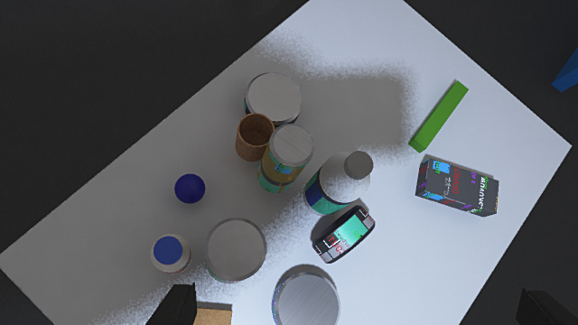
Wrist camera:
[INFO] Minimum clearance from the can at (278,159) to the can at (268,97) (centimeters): 4
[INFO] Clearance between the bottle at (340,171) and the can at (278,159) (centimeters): 2
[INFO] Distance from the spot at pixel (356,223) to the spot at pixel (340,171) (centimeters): 8
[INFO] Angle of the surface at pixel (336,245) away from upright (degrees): 49
